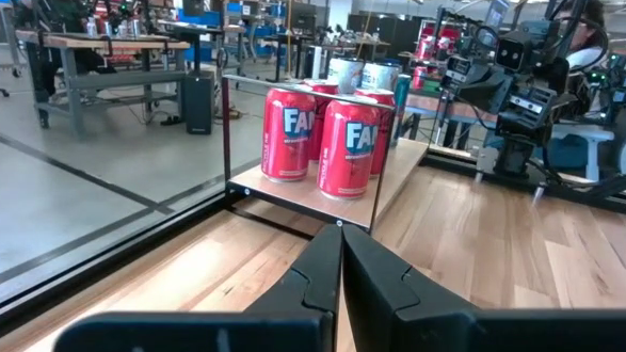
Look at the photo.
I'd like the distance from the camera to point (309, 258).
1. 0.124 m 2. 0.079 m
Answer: 2
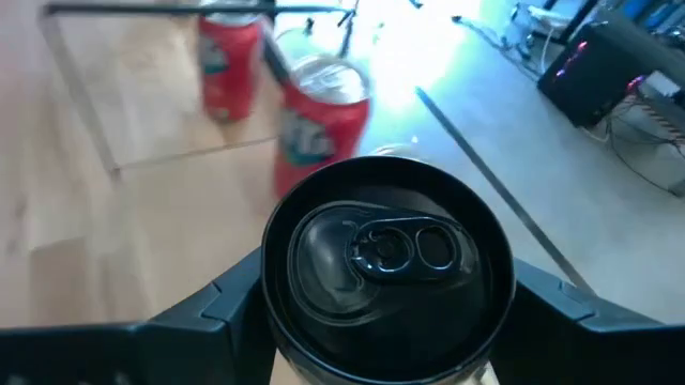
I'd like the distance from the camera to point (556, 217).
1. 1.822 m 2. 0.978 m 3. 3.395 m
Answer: 1
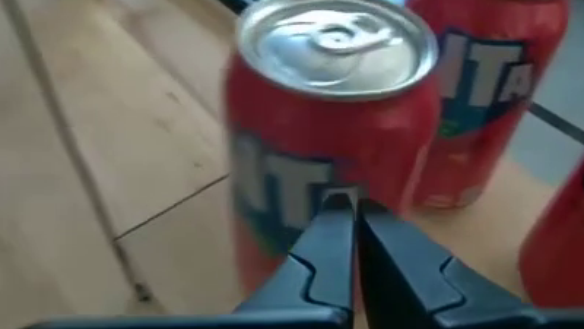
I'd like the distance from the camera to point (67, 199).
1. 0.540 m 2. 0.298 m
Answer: 2
